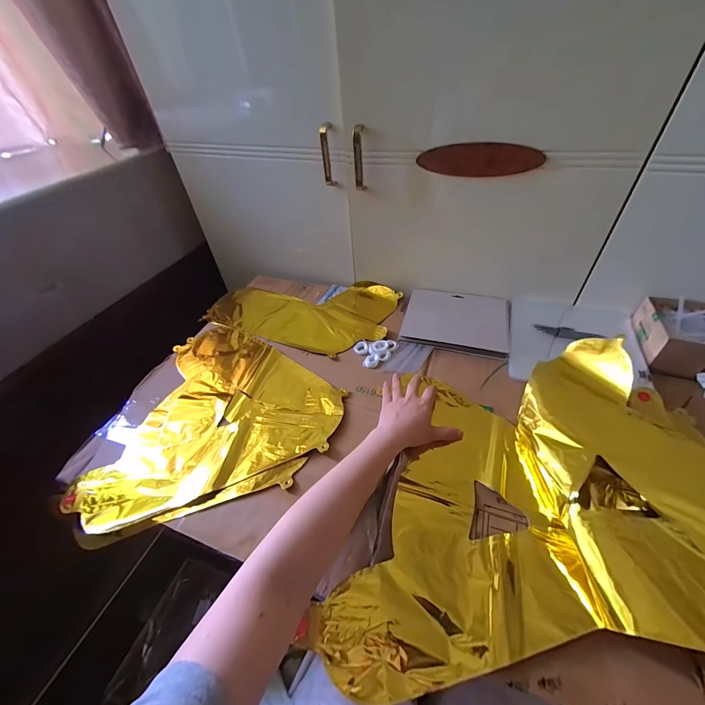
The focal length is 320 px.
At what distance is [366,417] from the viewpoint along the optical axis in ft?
1.69

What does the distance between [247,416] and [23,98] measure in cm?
145.9

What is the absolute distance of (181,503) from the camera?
1.439 ft

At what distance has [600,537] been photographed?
13.58 inches

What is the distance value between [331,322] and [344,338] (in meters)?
0.06

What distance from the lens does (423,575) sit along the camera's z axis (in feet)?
1.19

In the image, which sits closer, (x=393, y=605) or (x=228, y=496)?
(x=393, y=605)

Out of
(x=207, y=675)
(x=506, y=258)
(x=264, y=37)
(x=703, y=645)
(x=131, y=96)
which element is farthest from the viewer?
(x=264, y=37)

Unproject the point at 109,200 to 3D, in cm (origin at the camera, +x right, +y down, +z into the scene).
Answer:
(-59.8, -37.4, 79.6)

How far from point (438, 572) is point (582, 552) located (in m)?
0.15

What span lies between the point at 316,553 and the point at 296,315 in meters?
0.49

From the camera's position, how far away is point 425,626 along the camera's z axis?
335 millimetres

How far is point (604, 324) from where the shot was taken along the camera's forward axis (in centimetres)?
63.1

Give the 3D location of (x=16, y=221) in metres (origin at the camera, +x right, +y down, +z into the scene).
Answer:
(-0.629, -0.245, 0.604)

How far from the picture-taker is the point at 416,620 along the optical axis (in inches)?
13.35

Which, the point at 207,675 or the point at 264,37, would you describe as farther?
the point at 264,37

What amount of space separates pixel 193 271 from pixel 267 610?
100.9 centimetres

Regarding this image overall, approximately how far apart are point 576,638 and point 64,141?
5.763ft

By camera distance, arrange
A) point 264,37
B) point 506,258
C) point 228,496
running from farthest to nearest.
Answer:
point 264,37 > point 506,258 > point 228,496

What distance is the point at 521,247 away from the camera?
2.098 ft

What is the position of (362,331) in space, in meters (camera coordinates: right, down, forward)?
(0.020, -0.044, 0.661)

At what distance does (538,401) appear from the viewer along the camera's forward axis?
46.1 centimetres

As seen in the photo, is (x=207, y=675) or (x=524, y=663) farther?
(x=524, y=663)
